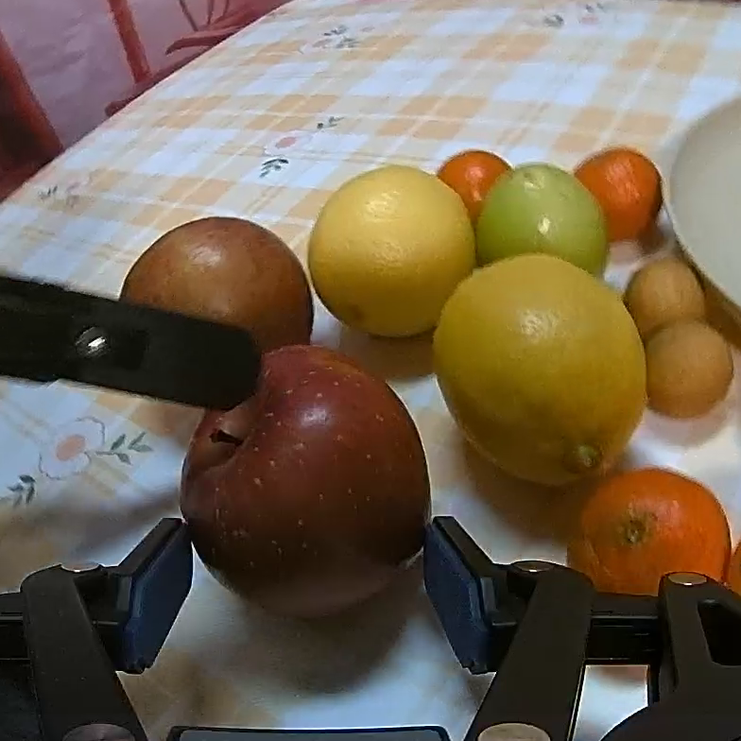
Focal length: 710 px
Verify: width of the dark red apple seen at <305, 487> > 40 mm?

Yes.

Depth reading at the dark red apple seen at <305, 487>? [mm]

127 mm.

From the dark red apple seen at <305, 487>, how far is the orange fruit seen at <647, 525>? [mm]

72 mm.

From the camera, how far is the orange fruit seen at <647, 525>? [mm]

133 mm.

